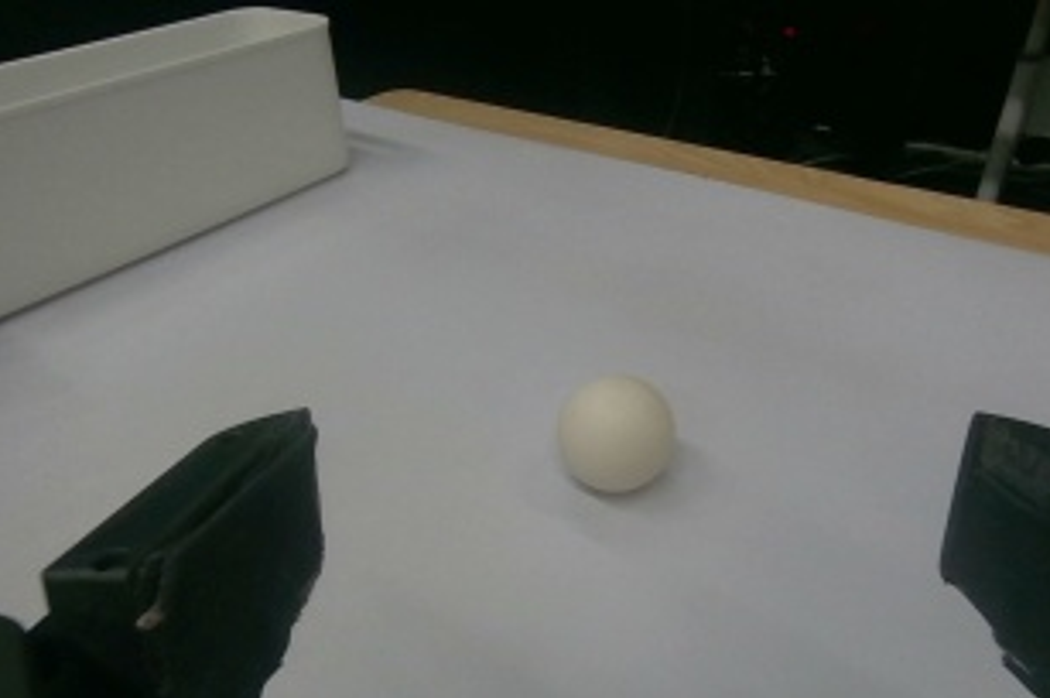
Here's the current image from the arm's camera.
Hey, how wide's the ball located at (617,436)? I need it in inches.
Probably around 1.6 inches.

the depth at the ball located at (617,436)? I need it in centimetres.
The ball located at (617,436) sits about 24.0 centimetres away.

